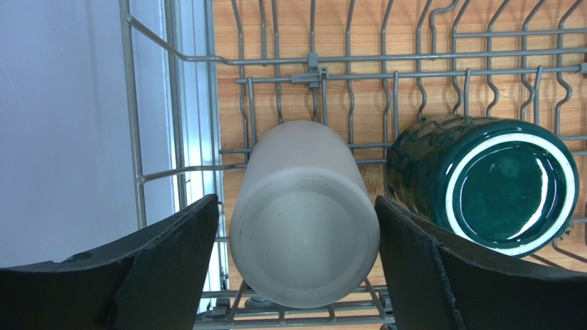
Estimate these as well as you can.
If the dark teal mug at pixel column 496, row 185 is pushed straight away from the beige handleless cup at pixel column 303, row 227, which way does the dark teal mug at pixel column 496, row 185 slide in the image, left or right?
Right

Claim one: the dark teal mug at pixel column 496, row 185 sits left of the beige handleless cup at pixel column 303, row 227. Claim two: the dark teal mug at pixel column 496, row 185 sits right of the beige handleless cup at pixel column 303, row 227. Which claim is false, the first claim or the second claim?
The first claim

